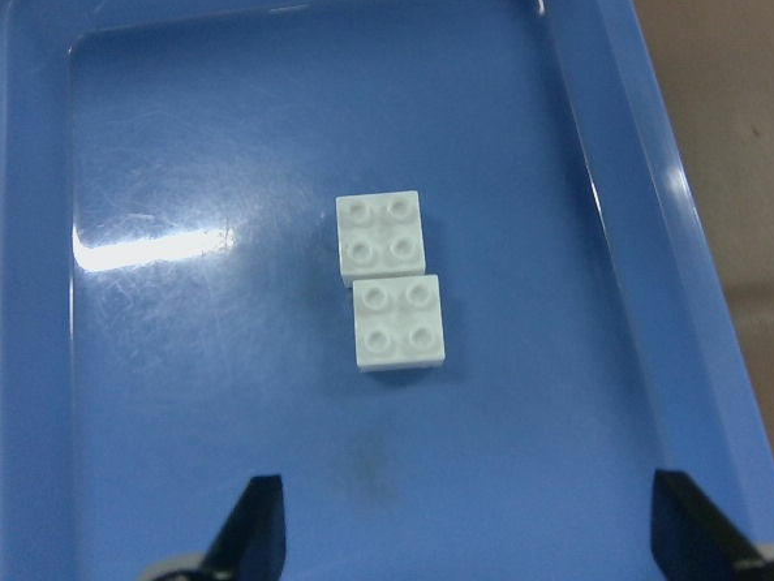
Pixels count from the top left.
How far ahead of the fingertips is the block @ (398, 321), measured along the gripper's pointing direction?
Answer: 6.6 cm
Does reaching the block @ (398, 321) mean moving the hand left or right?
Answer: Left
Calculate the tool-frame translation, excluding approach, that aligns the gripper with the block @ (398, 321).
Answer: Left by 2.0 cm, up by 3.1 cm
